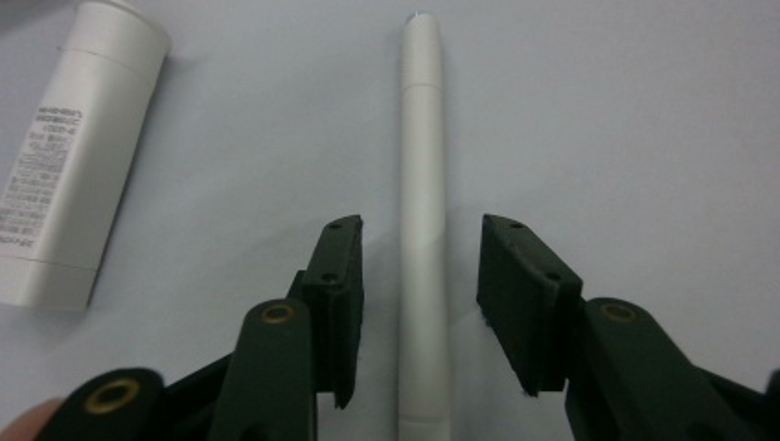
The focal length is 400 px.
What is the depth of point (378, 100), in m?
0.131
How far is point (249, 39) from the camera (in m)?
0.140
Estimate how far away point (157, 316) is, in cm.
11.4
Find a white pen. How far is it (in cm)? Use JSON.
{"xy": [424, 353], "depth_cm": 10.0}
